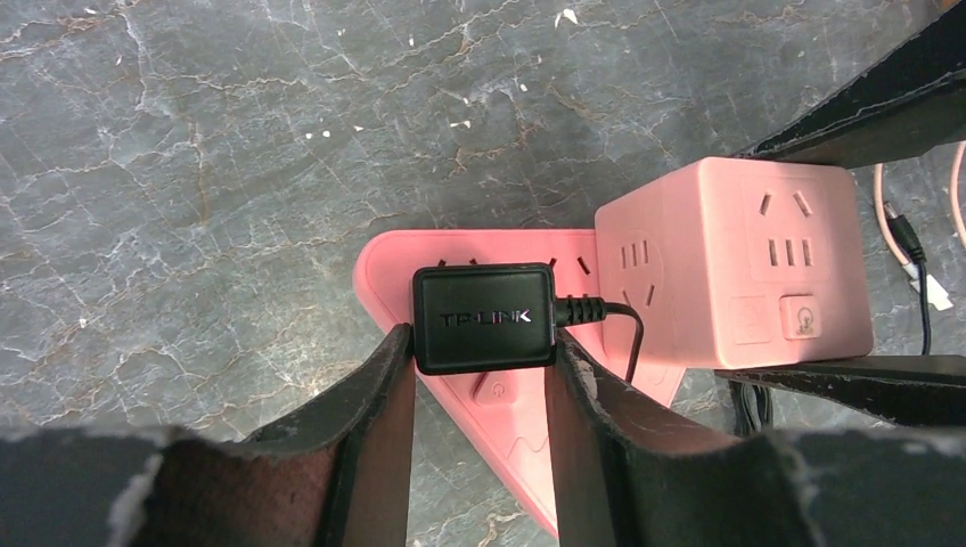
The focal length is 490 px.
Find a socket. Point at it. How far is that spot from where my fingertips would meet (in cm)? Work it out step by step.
Where the fingertips would meet: pixel (484, 337), depth: about 14.9 cm
Socket: pixel (750, 295), depth: about 13.4 cm
Ahead = object depth - fingertip depth = 13.4 - 14.9 = -1.5 cm
Right of the fingertips: about 7.3 cm
Down from the fingertips: about -1.3 cm
Total distance = sqrt(ahead^2 + right^2 + down^2) = sqrt((-1.5)^2 + 7.3^2 + (-1.3)^2) = 7.6 cm
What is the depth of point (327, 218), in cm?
20.9
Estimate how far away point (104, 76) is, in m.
0.20
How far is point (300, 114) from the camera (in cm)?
20.8
